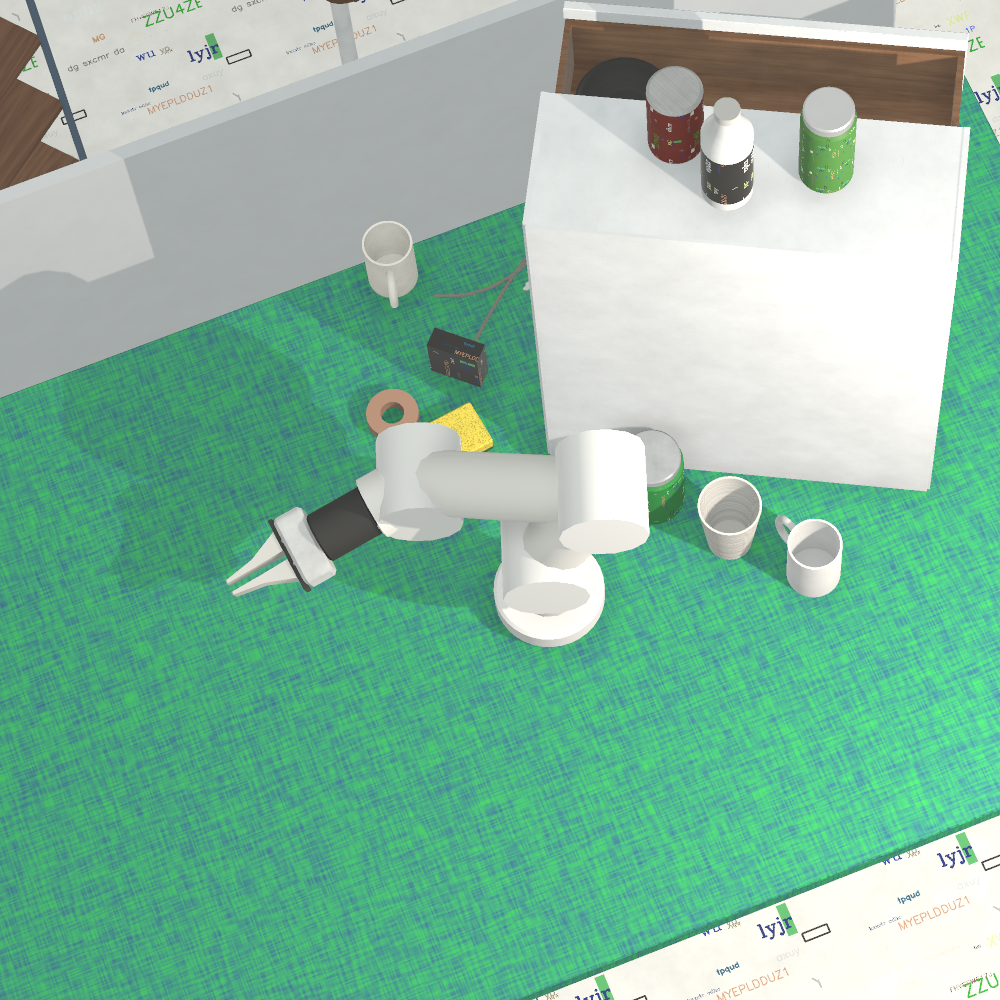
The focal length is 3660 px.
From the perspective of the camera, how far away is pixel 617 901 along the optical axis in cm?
462.3

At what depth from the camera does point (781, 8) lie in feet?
17.082

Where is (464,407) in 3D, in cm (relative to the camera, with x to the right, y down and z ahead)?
(-4.7, -12.3, 487.9)

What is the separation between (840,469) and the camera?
4.789m

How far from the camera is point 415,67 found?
4970mm

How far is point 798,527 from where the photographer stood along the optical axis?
15.450 ft

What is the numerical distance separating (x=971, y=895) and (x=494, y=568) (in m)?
1.151

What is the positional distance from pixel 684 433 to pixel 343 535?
1.518 ft

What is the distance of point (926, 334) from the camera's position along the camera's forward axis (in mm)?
4391

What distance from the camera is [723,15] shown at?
4374 millimetres

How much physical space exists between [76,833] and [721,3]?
4.838 ft

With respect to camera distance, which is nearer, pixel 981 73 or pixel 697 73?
pixel 697 73

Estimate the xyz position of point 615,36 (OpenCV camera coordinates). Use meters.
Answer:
(0.139, -0.559, 4.419)

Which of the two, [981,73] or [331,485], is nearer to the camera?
[331,485]

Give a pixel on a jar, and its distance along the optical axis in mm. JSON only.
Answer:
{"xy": [827, 140], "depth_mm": 4141}

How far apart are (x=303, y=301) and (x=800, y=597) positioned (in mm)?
798

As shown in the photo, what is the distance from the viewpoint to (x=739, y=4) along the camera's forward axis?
5151 mm
